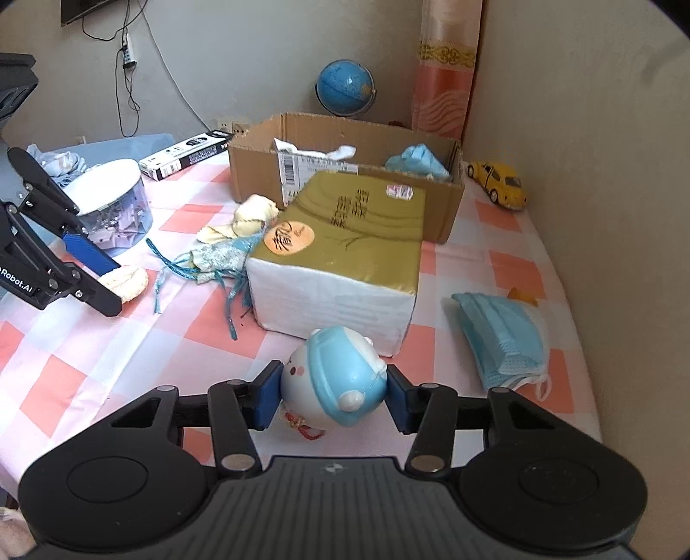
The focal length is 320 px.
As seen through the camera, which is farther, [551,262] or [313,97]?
[313,97]

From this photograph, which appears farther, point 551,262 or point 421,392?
point 551,262

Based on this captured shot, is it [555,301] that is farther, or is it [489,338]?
[555,301]

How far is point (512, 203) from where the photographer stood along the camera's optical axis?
1.159 feet

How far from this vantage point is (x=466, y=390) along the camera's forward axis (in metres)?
0.184

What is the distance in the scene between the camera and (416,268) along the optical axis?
17.5cm

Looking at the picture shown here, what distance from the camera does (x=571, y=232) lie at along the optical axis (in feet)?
0.860

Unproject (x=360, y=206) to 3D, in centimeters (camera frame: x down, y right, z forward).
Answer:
(-6.1, 1.7, 21.4)

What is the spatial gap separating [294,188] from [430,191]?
12.7 centimetres

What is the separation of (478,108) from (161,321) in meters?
0.814

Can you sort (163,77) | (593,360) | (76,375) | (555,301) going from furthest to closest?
(163,77) > (555,301) > (593,360) > (76,375)

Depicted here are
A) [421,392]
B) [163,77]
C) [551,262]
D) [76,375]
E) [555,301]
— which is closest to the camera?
[421,392]

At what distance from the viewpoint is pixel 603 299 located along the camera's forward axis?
200 mm

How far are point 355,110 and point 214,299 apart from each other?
1.035 meters

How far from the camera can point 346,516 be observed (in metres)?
0.044

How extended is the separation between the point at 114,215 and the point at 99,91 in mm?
1737

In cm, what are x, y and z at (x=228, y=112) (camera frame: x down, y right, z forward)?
(-82.3, -47.8, 121.5)

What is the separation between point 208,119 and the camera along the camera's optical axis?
124.8cm

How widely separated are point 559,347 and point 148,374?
302mm

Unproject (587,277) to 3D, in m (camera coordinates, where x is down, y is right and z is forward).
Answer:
(-0.017, 0.231, 0.228)

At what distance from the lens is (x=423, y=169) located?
29.4cm

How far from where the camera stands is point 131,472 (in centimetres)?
4.7

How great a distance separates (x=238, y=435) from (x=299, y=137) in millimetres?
401
